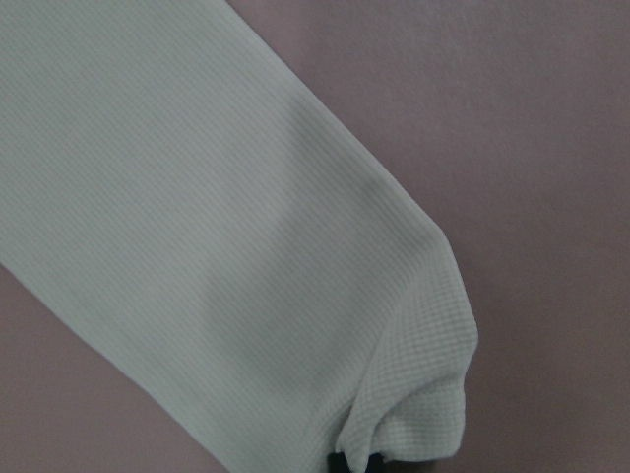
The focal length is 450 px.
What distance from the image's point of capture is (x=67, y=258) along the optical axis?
7.51 inches

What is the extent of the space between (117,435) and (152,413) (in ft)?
0.060

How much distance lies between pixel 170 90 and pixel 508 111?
5.24 inches

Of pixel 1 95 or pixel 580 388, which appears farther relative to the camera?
pixel 1 95

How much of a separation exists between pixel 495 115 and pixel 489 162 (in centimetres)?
1.8

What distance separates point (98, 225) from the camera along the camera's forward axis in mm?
189

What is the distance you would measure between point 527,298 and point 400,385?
6.3 cm

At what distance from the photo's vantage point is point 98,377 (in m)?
0.191

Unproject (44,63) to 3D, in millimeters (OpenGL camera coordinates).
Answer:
(-114, 72, -190)

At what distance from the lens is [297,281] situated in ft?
0.596

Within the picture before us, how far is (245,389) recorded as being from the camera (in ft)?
0.607

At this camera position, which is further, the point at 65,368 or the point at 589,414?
the point at 65,368

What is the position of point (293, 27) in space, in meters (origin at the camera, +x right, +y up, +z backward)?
(-0.009, 0.082, -0.180)

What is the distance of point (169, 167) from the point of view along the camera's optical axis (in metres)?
0.185

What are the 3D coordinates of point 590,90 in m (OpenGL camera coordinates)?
(0.102, 0.054, -0.169)

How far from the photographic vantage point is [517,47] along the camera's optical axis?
0.172 meters

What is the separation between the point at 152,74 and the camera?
185 mm

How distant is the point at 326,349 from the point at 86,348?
10.1 centimetres

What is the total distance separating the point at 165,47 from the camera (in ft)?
0.605

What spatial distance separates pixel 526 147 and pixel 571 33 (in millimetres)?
45
